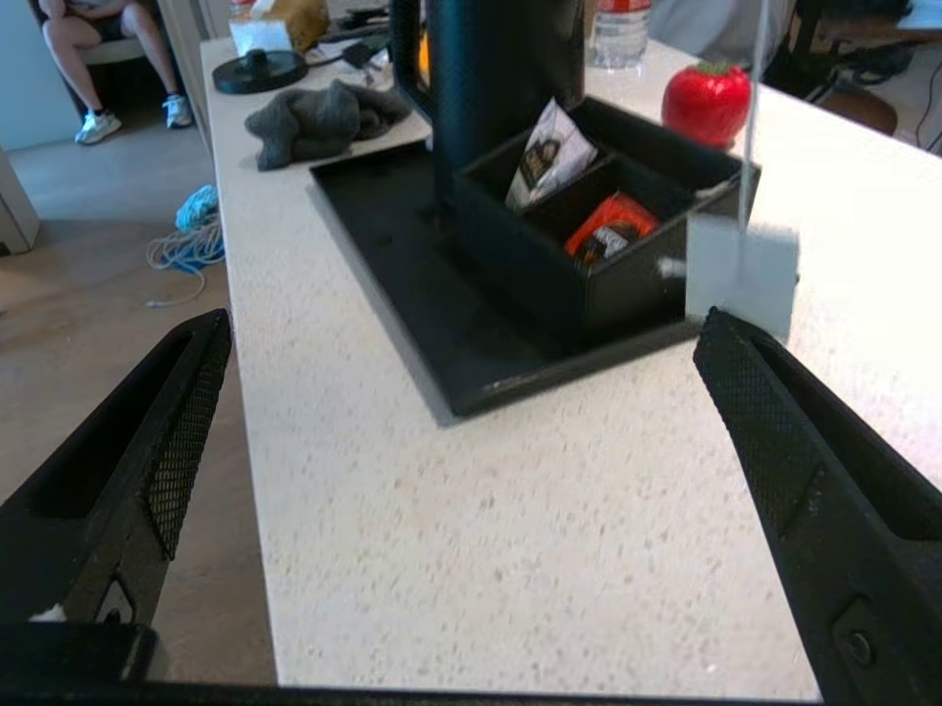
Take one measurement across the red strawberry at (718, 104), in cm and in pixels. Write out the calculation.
True size ≈ 7.6 cm
Endpoints: (664, 91), (748, 112)
Size in the image = sqrt((748 - 664)^2 + (112 - 91)^2) = 87 px
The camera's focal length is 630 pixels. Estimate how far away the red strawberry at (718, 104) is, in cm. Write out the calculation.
Depth = focal length * true size / size in the image = 630 * 7.6 / 87 = 55.0 cm
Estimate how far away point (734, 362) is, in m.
0.115
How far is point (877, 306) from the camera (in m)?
0.390
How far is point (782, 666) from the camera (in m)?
0.238
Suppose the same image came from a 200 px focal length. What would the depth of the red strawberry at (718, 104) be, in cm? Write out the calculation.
Depth = focal length * true size / size in the image = 200 * 7.6 / 87 = 17.5 cm
